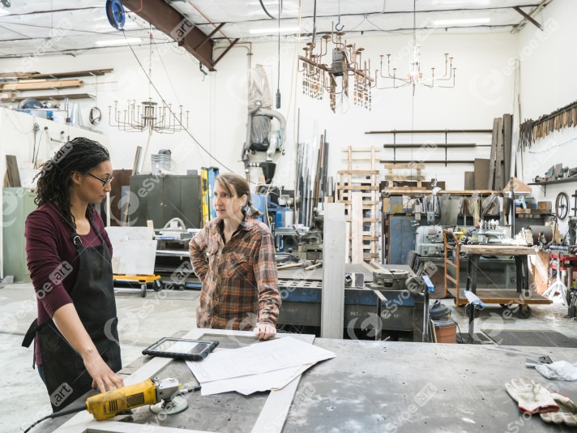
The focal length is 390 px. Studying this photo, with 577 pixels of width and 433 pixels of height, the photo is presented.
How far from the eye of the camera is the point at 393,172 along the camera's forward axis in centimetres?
709

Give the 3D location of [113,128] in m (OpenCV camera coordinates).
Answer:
(-3.64, -1.82, 8.04)

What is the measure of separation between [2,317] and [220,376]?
4234mm

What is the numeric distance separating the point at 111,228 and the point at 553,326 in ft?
18.3

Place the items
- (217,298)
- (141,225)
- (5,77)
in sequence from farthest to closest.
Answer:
(5,77)
(141,225)
(217,298)

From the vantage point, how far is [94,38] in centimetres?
747

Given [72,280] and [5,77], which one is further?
[5,77]

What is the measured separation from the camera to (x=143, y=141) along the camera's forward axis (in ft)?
25.8

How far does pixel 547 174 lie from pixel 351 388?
572 cm

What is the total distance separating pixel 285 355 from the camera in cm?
126

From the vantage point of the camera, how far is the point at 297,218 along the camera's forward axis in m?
6.13

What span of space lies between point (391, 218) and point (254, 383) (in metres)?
5.23

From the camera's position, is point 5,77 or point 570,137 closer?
point 570,137

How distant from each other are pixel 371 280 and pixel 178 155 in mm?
5945

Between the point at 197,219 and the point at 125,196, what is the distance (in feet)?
5.14

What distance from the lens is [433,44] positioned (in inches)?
278

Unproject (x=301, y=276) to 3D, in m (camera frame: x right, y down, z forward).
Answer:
(0.09, 0.44, 2.86)

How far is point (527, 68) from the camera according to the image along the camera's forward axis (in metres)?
6.54

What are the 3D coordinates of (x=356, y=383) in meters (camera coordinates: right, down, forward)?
(0.20, 0.48, 1.11)

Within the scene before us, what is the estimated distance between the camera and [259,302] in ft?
5.02

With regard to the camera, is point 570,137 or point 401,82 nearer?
point 570,137

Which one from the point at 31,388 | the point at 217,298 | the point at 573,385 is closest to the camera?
the point at 573,385

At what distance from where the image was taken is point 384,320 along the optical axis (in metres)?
2.48
